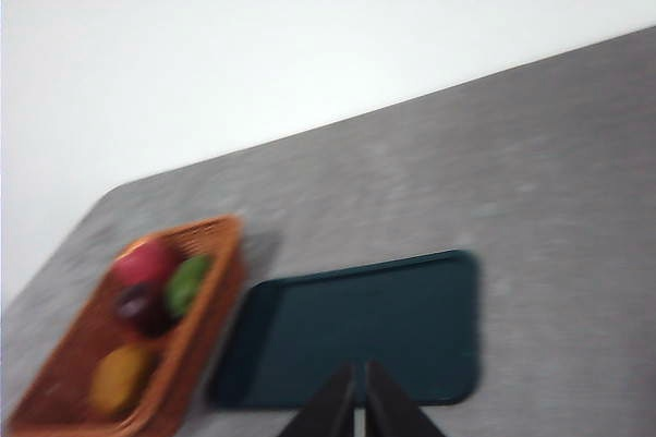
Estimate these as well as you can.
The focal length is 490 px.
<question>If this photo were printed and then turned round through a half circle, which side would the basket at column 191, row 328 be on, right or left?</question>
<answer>Right</answer>
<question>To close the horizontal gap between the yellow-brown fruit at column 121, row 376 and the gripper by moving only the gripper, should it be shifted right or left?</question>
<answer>Left</answer>
